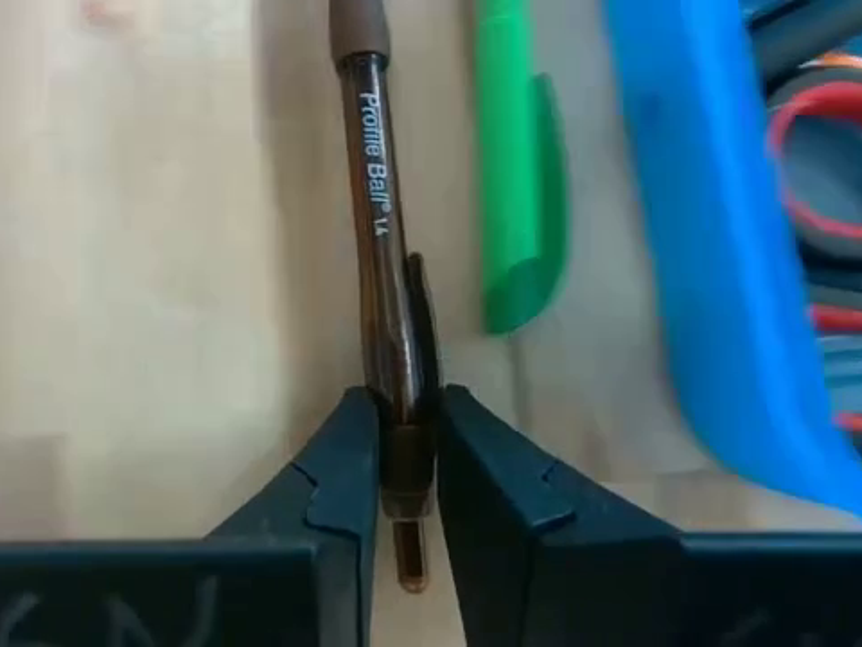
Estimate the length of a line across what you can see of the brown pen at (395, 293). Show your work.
Actual size ≈ 1.2 cm
Endpoints: (361, 297), (427, 291)
Size in pixels = √((427 - 361)² + (297 - 291)²) = 66 px
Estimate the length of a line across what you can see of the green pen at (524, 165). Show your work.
Actual size ≈ 1.6 cm
Endpoints: (480, 167), (563, 165)
Size in pixels = √((563 - 480)² + (167 - 165)²) = 83 px
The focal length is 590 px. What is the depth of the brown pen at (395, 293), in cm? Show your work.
Distance = focal length · actual size / size in pixels = 590 · 1.2 / 66 = 10.7 cm
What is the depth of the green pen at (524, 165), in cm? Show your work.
Distance = focal length · actual size / size in pixels = 590 · 1.6 / 83 = 11.4 cm
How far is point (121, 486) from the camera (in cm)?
10.7
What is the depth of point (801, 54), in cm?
10.7
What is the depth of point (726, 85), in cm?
8.9
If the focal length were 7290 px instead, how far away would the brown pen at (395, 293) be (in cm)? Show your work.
Distance = focal length · actual size / size in pixels = 7290 · 1.2 / 66 = 132.5 cm
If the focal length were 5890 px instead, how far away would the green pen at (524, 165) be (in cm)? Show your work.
Distance = focal length · actual size / size in pixels = 5890 · 1.6 / 83 = 113.5 cm
